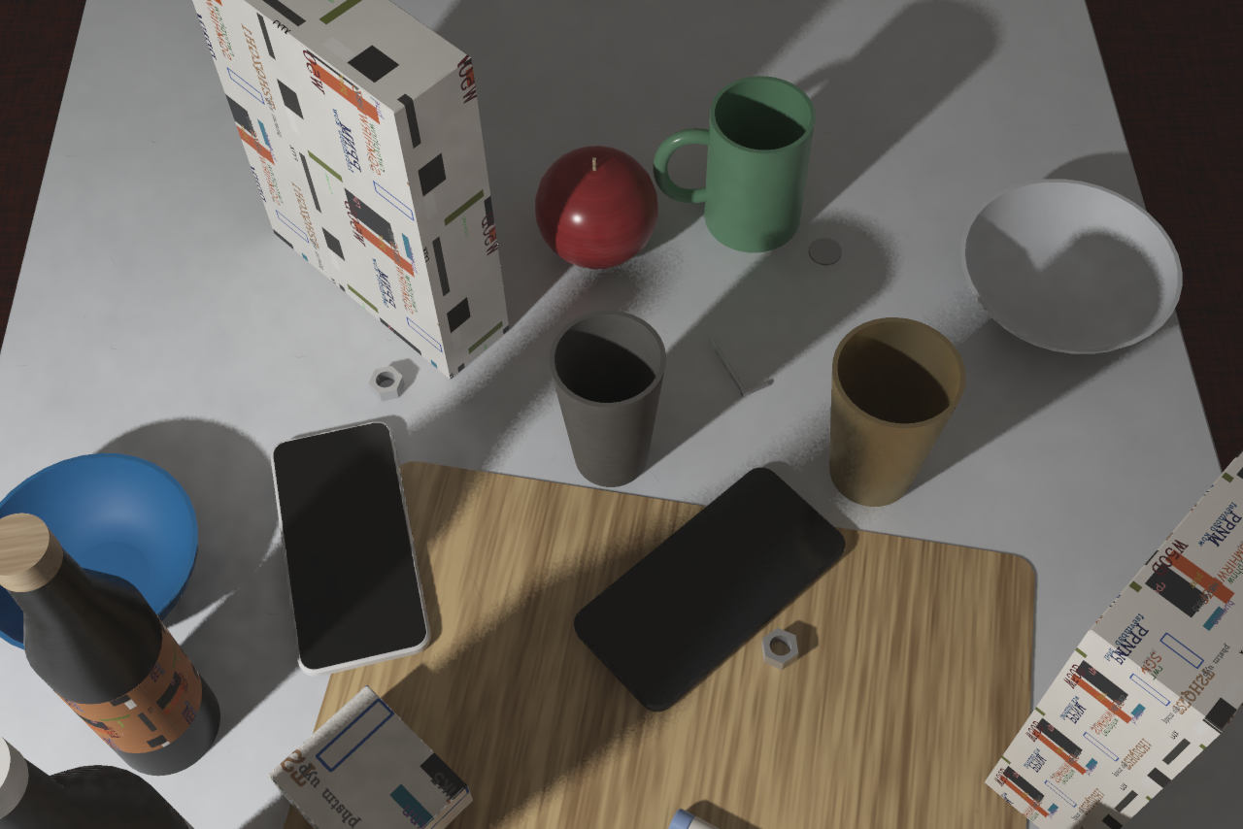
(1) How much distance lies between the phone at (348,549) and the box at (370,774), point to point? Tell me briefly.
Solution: Roughly 14.8 centimetres.
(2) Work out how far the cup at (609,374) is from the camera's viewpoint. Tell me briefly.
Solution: It's roughly 85.9 centimetres from the lens.
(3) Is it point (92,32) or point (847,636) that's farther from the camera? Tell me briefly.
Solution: Point (92,32), I'd say.
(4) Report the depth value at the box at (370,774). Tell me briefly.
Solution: The depth is 75.7 centimetres.
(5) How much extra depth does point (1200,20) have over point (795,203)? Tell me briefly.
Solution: by 142.1 centimetres
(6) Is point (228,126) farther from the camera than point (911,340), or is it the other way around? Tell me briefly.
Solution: It's point (228,126).
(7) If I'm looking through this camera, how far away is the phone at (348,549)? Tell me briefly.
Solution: About 85.0 centimetres from the camera.
